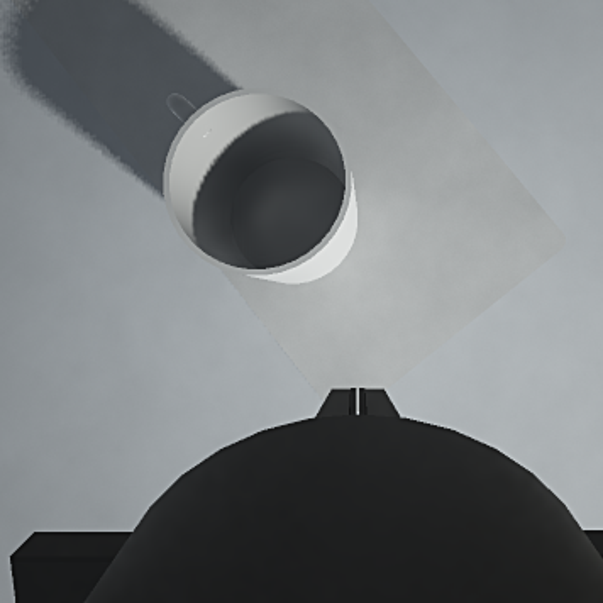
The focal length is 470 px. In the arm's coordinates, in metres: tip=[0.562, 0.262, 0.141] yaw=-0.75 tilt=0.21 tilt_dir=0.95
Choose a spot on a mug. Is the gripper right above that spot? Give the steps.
Mug: at (261, 185)
Going straight down, the gripper lands at: (364, 348)
Error right in the picture ≈ -0.072 m
Error up in the picture ≈ 0.113 m
Picture right, in the arm's axes = (cos(yaw), sin(yaw)) = (cos(-0.75), sin(-0.75)) = (0.732, -0.682)
Picture up, in the arm's axes = (-sin(yaw), cos(yaw)) = (0.682, 0.732)
Move = error right · picture right + error up · picture up = -0.072 · (0.732, -0.682) + 0.113 · (0.682, 0.732) = (0.024, 0.132) m
New position = tip + move = (0.562, 0.262) + (0.024, 0.132) = (0.586, 0.394) m
Length of the move = √(0.024² + 0.132²) = 0.134 m
Lined up (within 0.02 m)? 0.134 ≥ 0.02, so no
